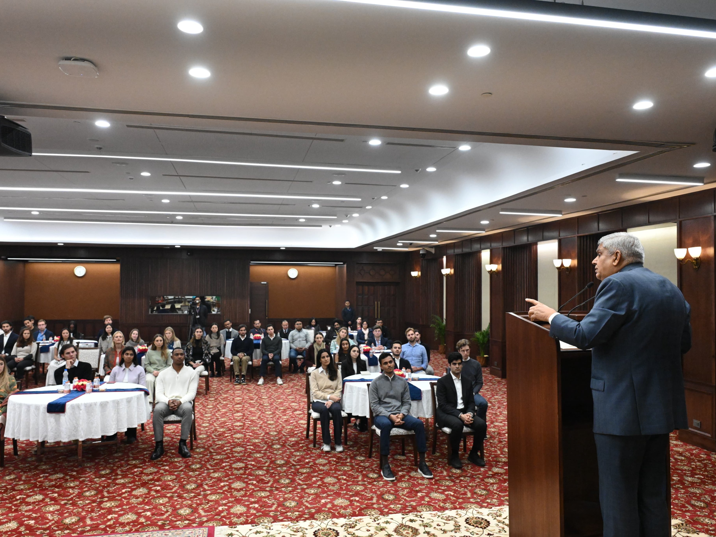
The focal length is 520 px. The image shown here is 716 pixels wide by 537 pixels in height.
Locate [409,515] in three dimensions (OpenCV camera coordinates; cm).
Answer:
(47, 227, 477)

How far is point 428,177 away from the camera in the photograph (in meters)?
10.5

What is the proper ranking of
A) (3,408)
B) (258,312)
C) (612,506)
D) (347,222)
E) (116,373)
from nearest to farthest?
(612,506), (3,408), (116,373), (347,222), (258,312)

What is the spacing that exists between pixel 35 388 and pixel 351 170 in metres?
6.59

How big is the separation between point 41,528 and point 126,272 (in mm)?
15320

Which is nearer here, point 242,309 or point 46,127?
point 46,127

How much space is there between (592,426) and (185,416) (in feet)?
16.5

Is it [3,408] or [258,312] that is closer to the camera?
[3,408]

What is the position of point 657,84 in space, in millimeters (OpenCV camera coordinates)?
(2215, -1366, 3873)

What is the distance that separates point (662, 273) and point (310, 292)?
14157 millimetres

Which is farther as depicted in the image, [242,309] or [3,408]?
[242,309]

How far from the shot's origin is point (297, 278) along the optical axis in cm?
2131

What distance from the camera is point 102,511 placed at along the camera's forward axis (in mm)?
4799

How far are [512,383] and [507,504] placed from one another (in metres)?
2.41

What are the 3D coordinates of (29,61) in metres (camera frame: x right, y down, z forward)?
(-2.24, -1.41, 3.47)

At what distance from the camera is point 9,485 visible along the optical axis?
5406mm

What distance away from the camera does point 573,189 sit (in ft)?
25.4

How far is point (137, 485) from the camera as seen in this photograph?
5.44 m

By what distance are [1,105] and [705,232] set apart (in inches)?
341

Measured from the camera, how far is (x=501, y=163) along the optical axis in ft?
27.9

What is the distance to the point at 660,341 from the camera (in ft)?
8.26

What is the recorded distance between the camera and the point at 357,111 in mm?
4517

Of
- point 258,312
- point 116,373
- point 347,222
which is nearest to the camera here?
point 116,373
